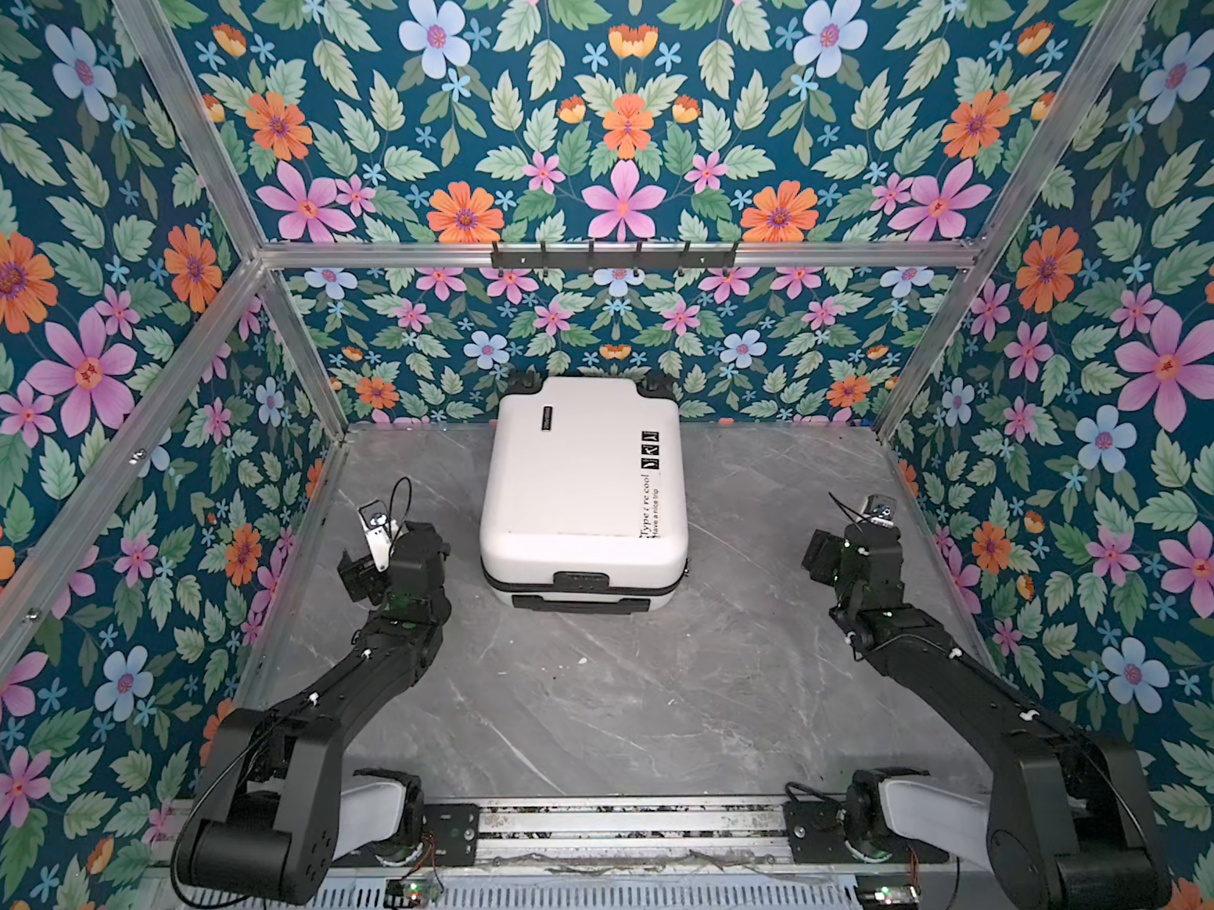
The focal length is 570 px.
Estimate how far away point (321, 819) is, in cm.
43.6
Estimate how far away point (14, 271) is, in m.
0.57
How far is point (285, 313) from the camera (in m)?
1.01
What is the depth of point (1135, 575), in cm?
71.3
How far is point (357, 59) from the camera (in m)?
0.75
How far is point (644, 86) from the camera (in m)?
0.77
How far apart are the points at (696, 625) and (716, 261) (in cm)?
59.8
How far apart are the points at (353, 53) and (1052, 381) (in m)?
1.06
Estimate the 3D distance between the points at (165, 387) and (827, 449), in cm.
113.7
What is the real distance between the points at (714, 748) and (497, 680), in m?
0.34
